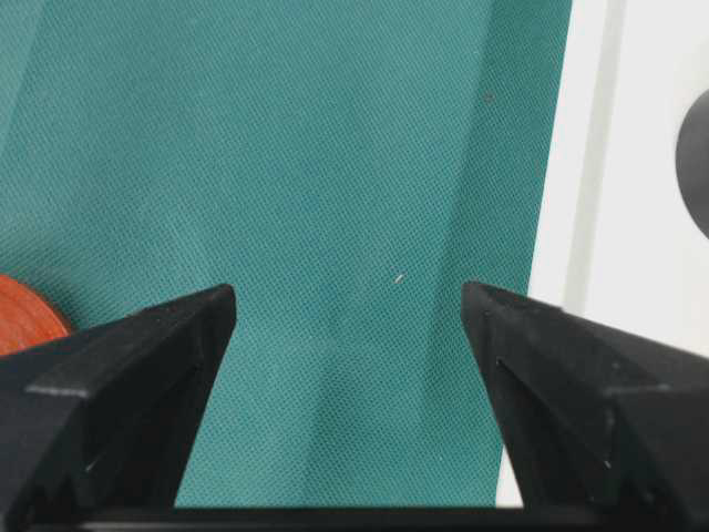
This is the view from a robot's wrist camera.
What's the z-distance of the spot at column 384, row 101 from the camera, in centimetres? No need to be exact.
24 cm

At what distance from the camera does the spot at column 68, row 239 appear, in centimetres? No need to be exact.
21 cm

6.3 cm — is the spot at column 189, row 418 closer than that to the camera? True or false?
false

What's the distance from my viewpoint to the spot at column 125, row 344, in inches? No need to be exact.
4 in

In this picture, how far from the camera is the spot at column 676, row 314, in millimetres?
258 mm

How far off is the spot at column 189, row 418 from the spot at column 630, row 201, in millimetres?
189 mm

